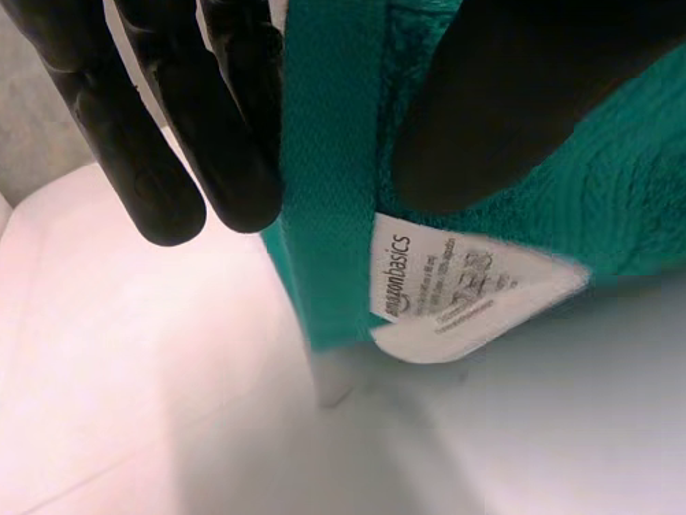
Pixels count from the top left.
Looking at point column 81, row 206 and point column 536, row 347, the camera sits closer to point column 536, row 347.
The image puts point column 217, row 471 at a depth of 251 millimetres.
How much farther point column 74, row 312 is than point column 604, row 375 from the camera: 170 millimetres.
